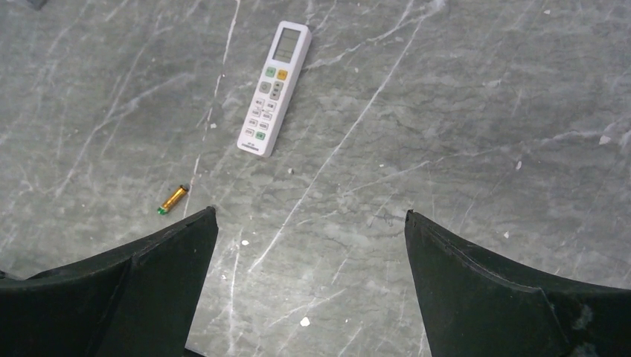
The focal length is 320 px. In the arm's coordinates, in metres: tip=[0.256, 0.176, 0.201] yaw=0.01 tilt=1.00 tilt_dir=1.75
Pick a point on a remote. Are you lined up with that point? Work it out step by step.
Remote: pixel (292, 37)
Going straight down, the gripper lands at: (363, 215)
Offset right in the picture ~ -0.071 m
Offset up in the picture ~ 0.190 m
Picture right, in the arm's axes = (cos(yaw), sin(yaw)) = (cos(0.01), sin(0.01)) = (1.000, 0.010)
Picture up, in the arm's axes = (-sin(yaw), cos(yaw)) = (-0.010, 1.000)
Move = offset right * picture right + offset up * picture up = -0.071 * (1.000, 0.010) + 0.190 * (-0.010, 1.000) = (-0.073, 0.189) m
Goal = tip + move = (0.256, 0.176) + (-0.073, 0.189) = (0.183, 0.365) m
Length of the move = sqrt((-0.073)**2 + 0.189**2) = 0.203 m
Lined up (within 0.02 m)? 0.203 >= 0.02, so no
